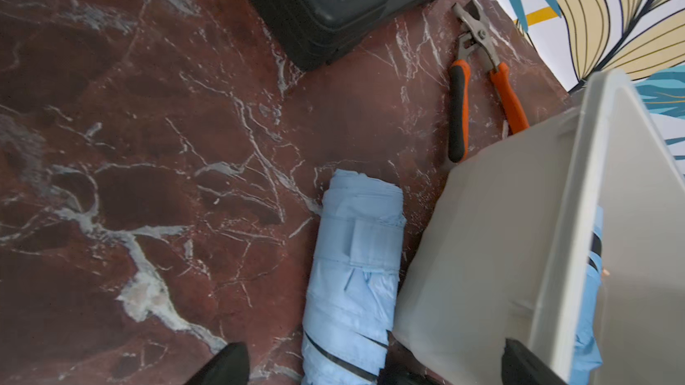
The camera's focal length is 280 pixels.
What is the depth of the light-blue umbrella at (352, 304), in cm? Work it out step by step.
Real span ~ 6.3 cm
Edges: (306, 298), (395, 311)
Span in the image = sqrt((395 - 306)**2 + (311 - 298)**2) = 90 px
Depth = focal length * real span / span in the image = 280 * 6.3 / 90 = 19.6 cm
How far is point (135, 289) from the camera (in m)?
0.156
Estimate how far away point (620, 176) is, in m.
0.224
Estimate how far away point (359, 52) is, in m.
0.254
